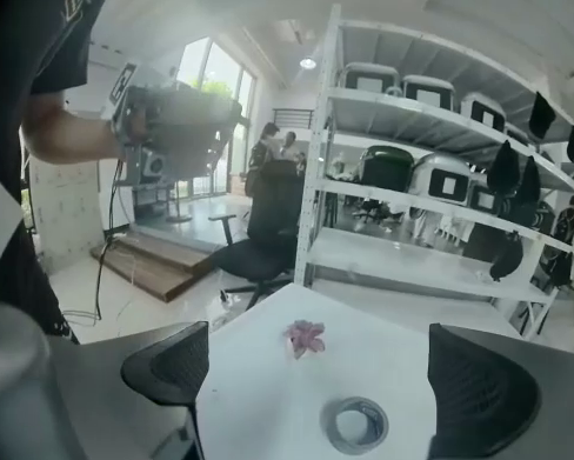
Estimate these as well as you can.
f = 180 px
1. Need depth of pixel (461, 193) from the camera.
Roughly 2.1 feet from the viewpoint.
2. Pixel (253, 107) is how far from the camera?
The depth is 18.0 feet.
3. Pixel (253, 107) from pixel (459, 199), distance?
Around 21.5 feet.
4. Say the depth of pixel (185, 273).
Depth: 4.9 feet.
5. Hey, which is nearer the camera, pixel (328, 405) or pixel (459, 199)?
Pixel (328, 405), by the look of it.
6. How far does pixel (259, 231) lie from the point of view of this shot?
Roughly 4.7 feet.
